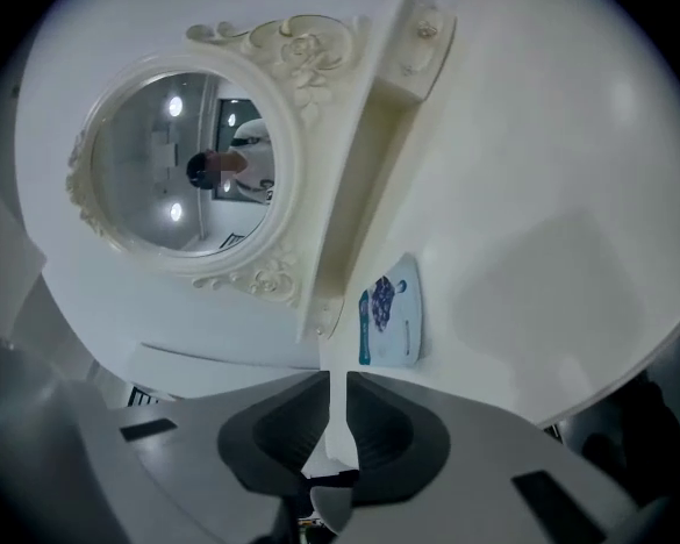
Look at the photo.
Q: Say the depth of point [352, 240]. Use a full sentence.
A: In this image, the depth of point [352, 240] is roughly 39.6 cm.
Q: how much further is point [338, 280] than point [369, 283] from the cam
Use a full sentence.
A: The depth offset of point [338, 280] relative to point [369, 283] is 13.4 cm.
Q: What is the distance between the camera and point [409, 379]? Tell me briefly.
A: The photo places point [409, 379] at a depth of 15.2 cm.
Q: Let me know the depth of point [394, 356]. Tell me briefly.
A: Point [394, 356] lies at roughly 18.1 cm from the camera.
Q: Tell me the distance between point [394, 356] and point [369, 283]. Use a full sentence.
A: A straight line from point [394, 356] to point [369, 283] would be 13.2 cm long.
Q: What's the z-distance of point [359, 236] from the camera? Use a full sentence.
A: Seen from the camera, point [359, 236] lies at a depth of 36.4 cm.
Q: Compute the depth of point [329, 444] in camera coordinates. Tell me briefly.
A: Point [329, 444] sits 33.3 cm from the camera.
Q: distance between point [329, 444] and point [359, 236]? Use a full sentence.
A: The segment joining point [329, 444] and point [359, 236] has a length of 52.3 cm.
